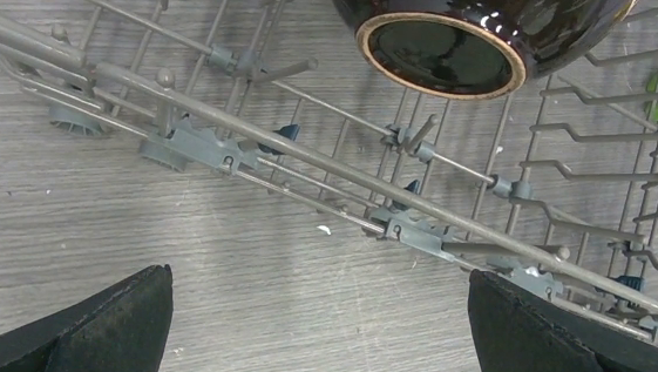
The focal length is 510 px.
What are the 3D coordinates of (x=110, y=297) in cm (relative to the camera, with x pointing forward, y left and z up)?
(11.5, 5.0, -2.6)

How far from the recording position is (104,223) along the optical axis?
279 mm

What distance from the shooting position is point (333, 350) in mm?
316

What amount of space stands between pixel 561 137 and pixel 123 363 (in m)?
0.364

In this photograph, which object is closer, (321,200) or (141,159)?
(141,159)

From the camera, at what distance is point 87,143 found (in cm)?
28.0

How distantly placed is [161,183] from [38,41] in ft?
0.532

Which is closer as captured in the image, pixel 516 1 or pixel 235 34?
pixel 516 1

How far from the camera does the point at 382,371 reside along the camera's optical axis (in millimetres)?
326

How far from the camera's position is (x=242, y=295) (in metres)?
0.300

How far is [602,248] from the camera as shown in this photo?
39.4 cm

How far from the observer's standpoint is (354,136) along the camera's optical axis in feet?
1.092

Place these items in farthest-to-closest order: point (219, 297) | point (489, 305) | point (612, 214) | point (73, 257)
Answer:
point (612, 214) → point (219, 297) → point (73, 257) → point (489, 305)

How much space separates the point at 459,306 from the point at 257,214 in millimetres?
155

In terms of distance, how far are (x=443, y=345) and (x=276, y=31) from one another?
235 millimetres

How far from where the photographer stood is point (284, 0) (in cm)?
32.2

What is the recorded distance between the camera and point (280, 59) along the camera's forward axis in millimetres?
321

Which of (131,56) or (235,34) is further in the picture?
(235,34)

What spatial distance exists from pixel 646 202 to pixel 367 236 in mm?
238

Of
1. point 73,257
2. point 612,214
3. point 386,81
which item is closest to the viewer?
point 73,257

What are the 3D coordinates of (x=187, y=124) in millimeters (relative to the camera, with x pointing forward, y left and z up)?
(221, 61, 26)

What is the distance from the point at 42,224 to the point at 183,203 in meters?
0.074

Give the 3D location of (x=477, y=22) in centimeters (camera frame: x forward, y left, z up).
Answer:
(13.6, -3.9, 4.2)
